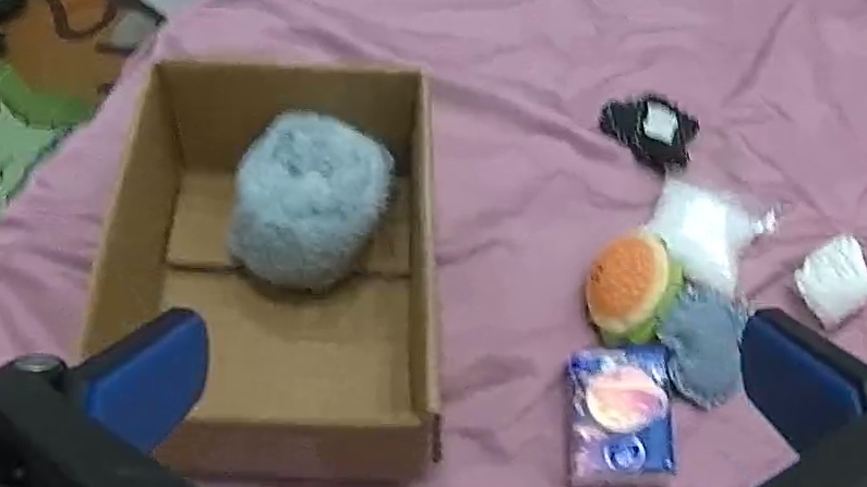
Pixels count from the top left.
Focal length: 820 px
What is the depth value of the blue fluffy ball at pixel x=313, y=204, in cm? Somewhere near 40.1 cm.
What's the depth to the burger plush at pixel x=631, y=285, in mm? About 432 mm from the camera.
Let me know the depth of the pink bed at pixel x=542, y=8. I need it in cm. I'd estimate 62.1 cm.
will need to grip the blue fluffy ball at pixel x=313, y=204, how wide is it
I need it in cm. Close to 7.8 cm.
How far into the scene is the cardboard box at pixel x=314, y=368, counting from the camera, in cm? 41.2 cm or so.
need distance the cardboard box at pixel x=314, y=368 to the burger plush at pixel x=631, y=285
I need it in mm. Around 177 mm, point to point.
